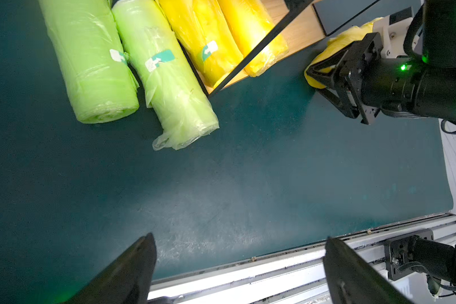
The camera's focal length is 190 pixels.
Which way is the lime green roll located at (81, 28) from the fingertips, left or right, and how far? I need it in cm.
left: 12.8
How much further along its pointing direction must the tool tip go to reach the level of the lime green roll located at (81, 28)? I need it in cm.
11.3
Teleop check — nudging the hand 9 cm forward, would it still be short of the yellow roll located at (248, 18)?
yes
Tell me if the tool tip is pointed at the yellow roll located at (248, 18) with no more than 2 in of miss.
no
